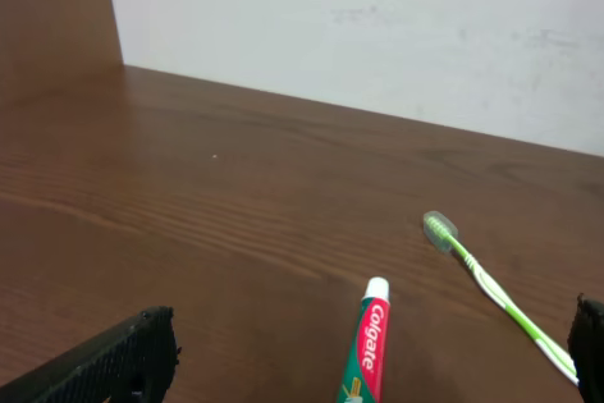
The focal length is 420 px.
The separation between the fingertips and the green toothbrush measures 280 mm.
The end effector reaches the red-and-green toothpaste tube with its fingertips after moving 2 mm to the left, 139 mm down and 88 mm forward.
